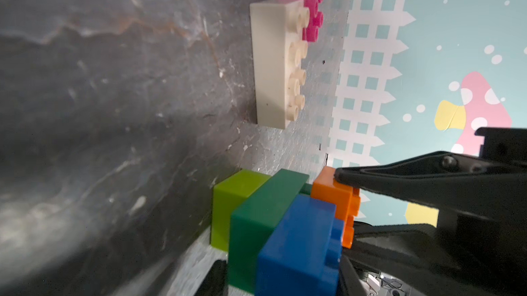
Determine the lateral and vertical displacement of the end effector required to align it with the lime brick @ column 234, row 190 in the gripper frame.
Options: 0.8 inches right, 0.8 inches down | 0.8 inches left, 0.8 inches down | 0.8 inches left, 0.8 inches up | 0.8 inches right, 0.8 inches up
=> 0.8 inches left, 0.8 inches up
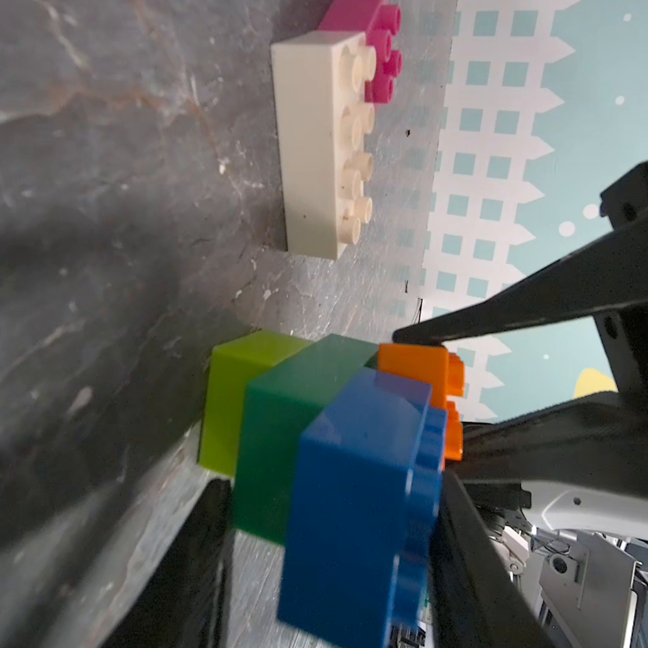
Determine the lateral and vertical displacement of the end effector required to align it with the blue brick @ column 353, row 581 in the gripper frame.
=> 0.2 inches right, 0.0 inches down
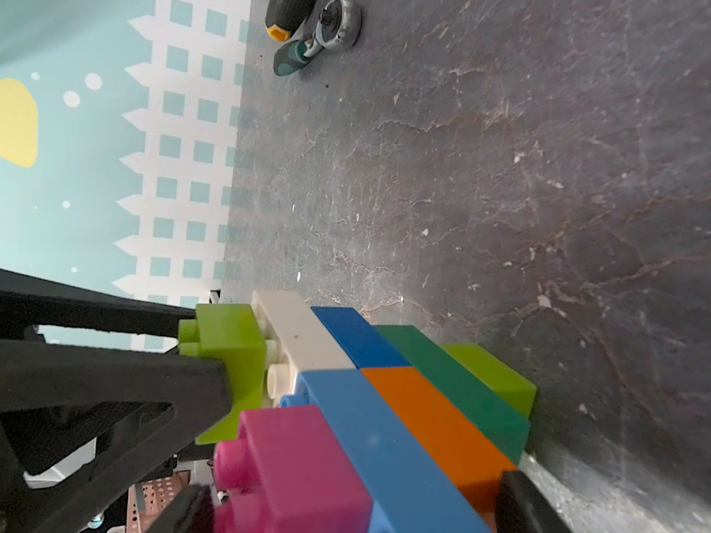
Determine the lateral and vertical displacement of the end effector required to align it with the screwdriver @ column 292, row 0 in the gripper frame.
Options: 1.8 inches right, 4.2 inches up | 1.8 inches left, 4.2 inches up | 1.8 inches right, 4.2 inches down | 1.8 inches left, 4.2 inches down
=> 1.8 inches left, 4.2 inches up
